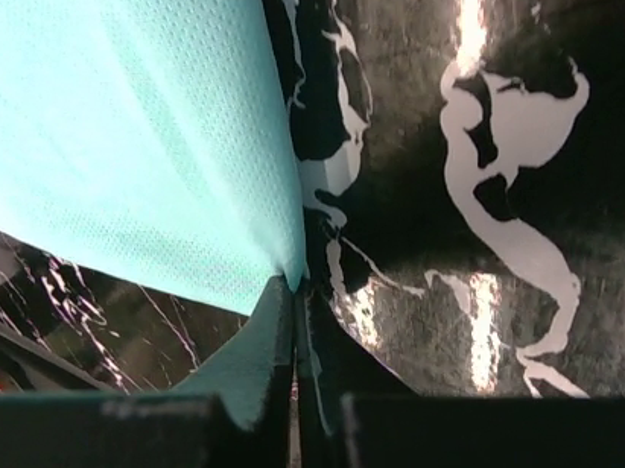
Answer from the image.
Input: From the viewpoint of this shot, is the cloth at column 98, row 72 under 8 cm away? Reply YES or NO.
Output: NO
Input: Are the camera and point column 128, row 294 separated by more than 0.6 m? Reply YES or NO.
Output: NO
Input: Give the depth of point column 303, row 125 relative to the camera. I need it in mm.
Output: approximately 123 mm
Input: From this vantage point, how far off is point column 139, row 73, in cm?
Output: approximately 12.3 cm
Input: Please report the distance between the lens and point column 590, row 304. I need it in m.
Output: approximately 0.110 m
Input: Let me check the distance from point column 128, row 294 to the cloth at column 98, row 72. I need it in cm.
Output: approximately 12.1 cm
